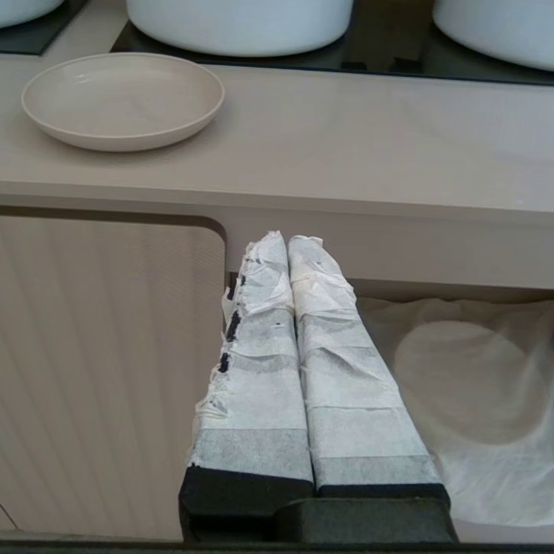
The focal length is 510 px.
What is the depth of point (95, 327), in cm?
54.9
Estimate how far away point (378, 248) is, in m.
0.472
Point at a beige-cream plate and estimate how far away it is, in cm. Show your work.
Position in the image: (122, 99)
Opposite edges: (21, 102), (222, 102)
Size in the image = 222 - 21 = 201 px
Physical size ~ 19.3 cm
Depth = focal length * physical size / size in the image = 510 * 19.3 / 201 = 49.0 cm
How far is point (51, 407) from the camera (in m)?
0.668
